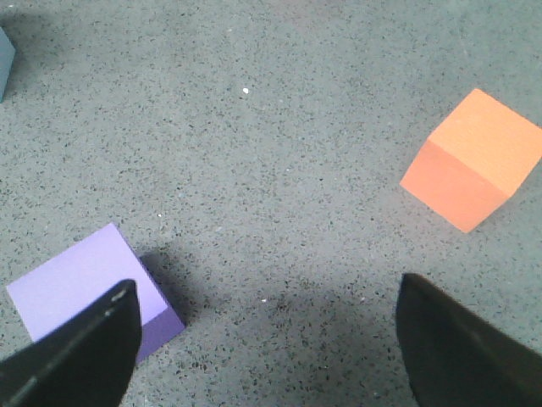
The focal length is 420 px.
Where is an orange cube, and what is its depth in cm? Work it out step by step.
Pixel: (483, 152)
Edge pixels: (435, 130), (515, 190)
Span in the image = sqrt((515 - 435)^2 + (190 - 130)^2) = 100 px
True span: about 5.9 cm
Distance = focal length * true span / span in the image = 420 * 5.9 / 100 = 24.8 cm
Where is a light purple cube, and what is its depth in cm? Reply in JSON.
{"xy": [49, 294], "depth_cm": 21.5}
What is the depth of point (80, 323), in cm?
8.9
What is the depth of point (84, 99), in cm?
34.7
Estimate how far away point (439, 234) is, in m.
0.303
